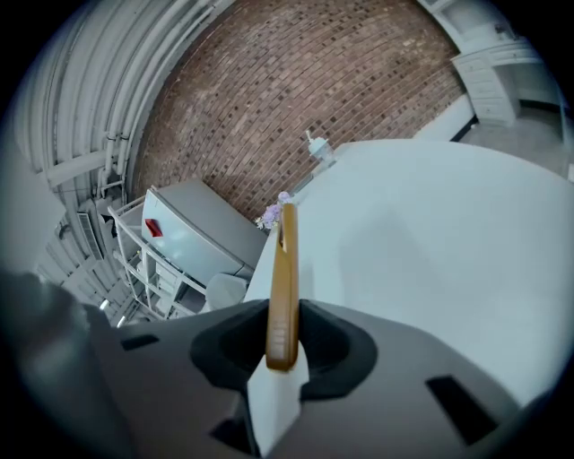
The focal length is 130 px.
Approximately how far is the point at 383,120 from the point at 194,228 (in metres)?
1.70

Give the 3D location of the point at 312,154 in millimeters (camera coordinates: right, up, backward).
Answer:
(123, 393, -627)

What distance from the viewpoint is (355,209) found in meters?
0.26

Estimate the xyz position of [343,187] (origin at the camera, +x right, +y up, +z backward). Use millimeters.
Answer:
(162, 129, -369)

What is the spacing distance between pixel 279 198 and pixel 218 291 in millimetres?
843

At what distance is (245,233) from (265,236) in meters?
0.27

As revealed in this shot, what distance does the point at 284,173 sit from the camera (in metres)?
1.14

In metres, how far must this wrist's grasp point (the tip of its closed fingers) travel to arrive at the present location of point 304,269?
0.16

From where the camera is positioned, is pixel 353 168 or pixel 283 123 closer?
pixel 353 168

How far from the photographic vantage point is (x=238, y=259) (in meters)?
0.92

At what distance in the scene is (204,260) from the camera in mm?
893

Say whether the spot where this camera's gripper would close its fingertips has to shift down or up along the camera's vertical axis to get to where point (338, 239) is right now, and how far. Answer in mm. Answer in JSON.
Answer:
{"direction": "up", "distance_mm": 39}

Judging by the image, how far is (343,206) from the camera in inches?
12.12

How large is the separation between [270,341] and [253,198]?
51.36 inches

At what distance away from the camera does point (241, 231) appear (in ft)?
3.75

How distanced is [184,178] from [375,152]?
1662mm

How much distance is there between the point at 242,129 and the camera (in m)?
0.96

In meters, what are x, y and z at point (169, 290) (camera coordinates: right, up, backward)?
(-1.455, -0.725, -1.280)

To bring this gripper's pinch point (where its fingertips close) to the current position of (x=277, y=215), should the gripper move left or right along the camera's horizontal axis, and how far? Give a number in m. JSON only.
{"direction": "left", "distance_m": 0.037}

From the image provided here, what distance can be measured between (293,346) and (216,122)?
148.5 cm

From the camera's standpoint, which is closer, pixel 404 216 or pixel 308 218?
pixel 404 216

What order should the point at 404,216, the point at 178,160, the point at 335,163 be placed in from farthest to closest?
the point at 178,160 > the point at 335,163 > the point at 404,216

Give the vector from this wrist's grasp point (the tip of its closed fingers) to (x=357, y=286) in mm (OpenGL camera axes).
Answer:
(94, -15, -47)

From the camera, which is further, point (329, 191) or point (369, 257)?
point (329, 191)

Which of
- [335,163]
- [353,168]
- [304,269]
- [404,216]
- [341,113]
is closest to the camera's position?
[404,216]

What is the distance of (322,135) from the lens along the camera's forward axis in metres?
0.96

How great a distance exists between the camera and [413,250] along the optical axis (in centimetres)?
12.1
